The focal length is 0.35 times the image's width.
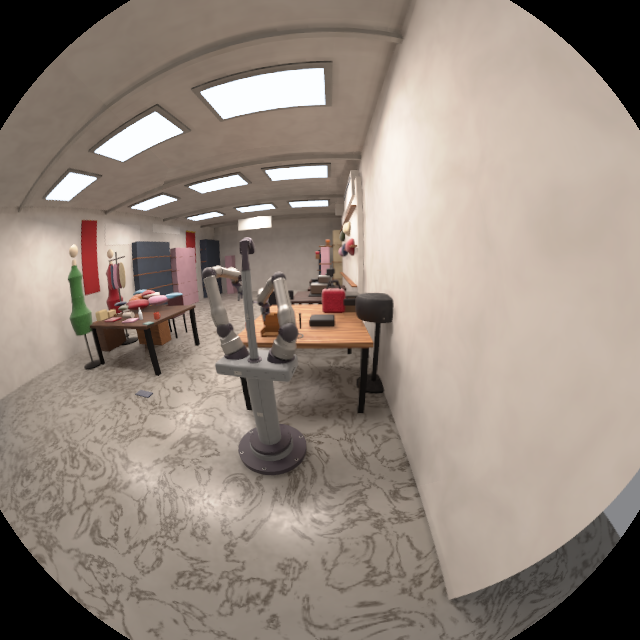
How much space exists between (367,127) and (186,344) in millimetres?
4656

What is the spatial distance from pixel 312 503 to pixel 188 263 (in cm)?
861.9

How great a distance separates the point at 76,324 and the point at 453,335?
479.1cm

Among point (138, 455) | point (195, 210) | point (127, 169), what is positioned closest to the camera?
point (138, 455)

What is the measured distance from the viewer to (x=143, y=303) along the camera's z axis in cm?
314.2

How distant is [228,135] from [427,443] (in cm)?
398.2

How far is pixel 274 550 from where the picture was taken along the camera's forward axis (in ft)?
2.391

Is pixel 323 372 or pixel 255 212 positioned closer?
pixel 323 372

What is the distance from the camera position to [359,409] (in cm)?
196.1

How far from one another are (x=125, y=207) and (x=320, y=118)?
5.347 metres

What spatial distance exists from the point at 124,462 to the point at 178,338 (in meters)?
3.323

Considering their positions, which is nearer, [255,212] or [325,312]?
[325,312]

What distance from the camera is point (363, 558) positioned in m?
0.675

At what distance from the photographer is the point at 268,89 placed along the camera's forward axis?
133.2cm

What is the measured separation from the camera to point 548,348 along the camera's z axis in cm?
37.2

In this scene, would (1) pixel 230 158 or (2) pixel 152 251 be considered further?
(2) pixel 152 251

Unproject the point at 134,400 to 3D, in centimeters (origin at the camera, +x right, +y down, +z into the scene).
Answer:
(-220.2, 95.5, 189.7)

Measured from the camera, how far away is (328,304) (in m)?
2.623

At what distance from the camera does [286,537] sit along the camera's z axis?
82.1cm

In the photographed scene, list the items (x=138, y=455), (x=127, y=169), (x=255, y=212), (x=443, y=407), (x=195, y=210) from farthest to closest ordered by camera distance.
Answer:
(x=255, y=212), (x=195, y=210), (x=127, y=169), (x=138, y=455), (x=443, y=407)

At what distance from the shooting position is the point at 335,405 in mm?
2113

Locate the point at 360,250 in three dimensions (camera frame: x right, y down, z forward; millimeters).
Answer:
(670, -1149, 3547)

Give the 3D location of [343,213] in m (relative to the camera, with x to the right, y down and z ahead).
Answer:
(0.737, -3.339, 6.466)
